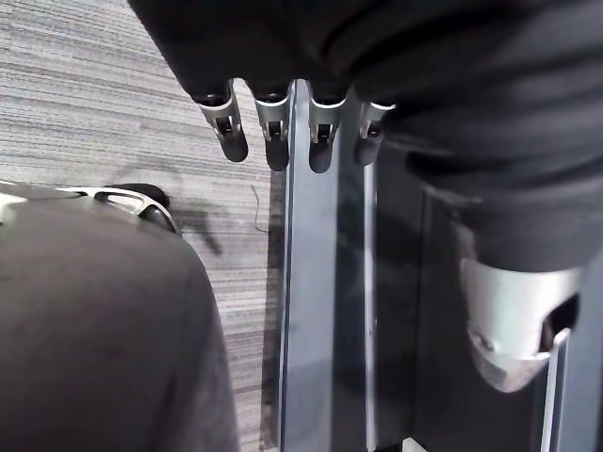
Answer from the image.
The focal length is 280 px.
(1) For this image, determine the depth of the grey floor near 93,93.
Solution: about 0.514 m
